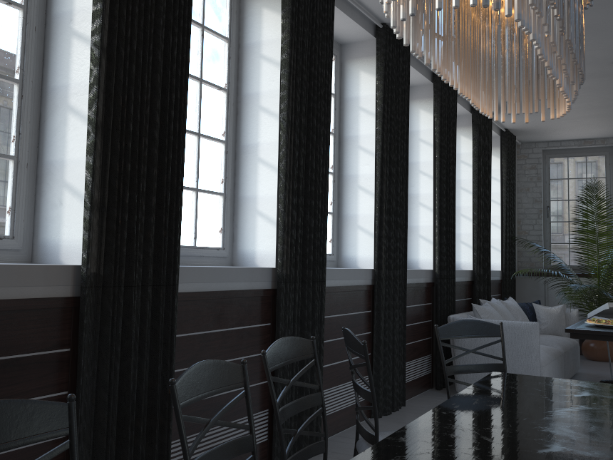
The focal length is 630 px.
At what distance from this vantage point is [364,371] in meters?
5.15

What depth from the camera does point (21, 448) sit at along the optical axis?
2.41 metres

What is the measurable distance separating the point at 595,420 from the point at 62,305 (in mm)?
2096

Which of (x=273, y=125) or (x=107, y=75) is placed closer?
(x=107, y=75)

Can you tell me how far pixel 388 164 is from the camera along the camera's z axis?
5.45 metres

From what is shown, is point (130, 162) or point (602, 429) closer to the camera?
point (602, 429)

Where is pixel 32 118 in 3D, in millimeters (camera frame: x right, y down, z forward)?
(-1251, -511, 2827)

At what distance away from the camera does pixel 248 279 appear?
12.2 feet

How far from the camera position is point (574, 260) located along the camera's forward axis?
33.4ft

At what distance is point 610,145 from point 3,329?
974cm

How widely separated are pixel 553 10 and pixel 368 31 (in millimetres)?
4137

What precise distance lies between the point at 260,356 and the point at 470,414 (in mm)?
1686

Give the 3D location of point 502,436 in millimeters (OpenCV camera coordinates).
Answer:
(637, 670, 2100)

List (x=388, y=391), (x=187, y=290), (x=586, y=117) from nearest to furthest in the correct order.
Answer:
(x=187, y=290), (x=388, y=391), (x=586, y=117)

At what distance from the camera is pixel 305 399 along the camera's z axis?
252cm

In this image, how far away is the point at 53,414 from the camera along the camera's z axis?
1350mm

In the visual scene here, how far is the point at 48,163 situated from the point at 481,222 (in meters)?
6.23

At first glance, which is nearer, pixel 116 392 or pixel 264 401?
pixel 116 392

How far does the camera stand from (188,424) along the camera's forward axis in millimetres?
3258

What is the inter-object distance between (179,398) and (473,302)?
22.4 ft

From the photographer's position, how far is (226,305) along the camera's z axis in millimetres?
3543

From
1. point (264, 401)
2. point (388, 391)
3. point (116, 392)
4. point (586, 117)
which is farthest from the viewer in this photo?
point (586, 117)

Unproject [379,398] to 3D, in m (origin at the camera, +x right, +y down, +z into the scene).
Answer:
(0.60, 1.38, 5.25)
